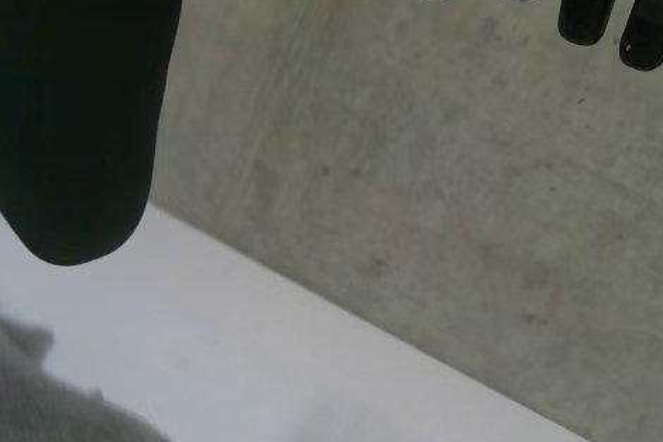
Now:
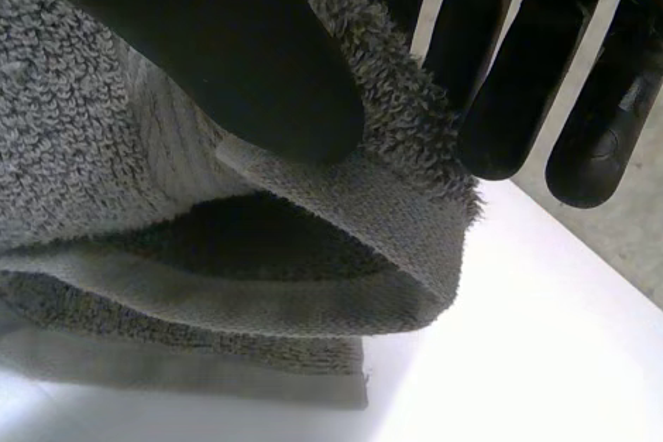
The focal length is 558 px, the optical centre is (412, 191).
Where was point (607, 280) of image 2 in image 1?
[545, 438]
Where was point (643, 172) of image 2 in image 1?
[550, 328]
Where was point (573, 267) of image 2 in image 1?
[510, 439]
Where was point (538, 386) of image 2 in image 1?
out of view
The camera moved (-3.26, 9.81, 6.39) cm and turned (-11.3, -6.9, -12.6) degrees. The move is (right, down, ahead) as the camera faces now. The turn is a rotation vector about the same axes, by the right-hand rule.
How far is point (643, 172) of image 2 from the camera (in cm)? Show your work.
In image 1: (550, 328)
Lens distortion: small
Corrected for the turn = (550, 328) rotated by (11.3, 6.9, 12.6) degrees = (596, 253)
Disparity in y = 253 − 172 = 81 px
Pixels from centre = 253 − 191 = 62 px
Depth = (focal length × move down − pixels from centre × move ahead) / disparity = (558 × 9.81 − 62 × 6.39) / 81 = (5473.98 − 396.18) / 81 = 5077.8 / 81 = 62.7 cm
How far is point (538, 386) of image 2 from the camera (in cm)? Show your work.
In image 1: out of view, so can't triangulate
Depth ≈ 37.2 cm
